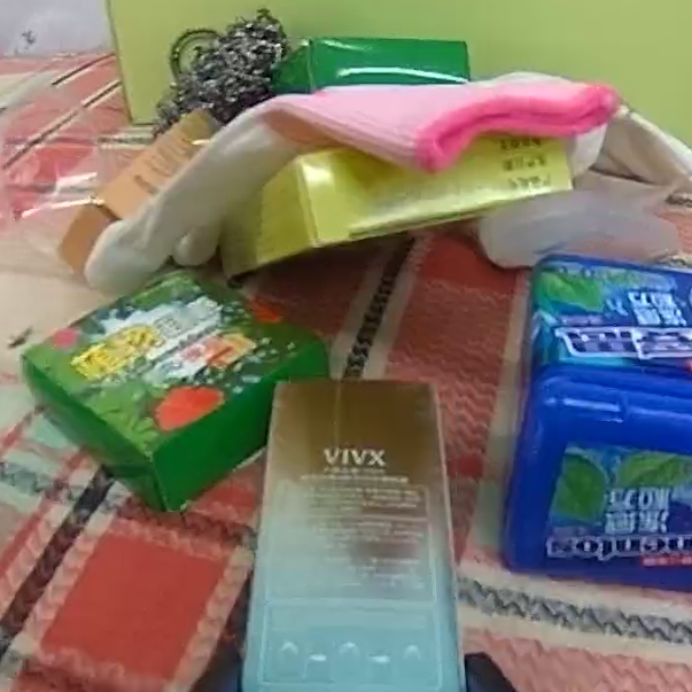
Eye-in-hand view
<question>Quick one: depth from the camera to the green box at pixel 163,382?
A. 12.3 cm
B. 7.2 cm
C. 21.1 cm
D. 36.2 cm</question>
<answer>C. 21.1 cm</answer>
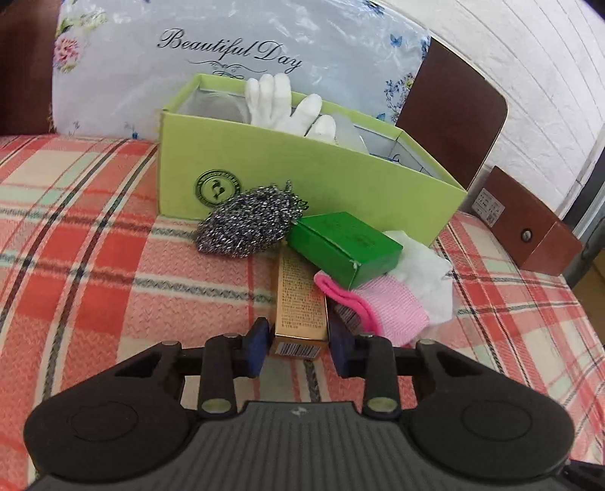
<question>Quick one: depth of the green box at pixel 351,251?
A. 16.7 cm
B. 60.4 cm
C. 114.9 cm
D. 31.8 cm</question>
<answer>A. 16.7 cm</answer>
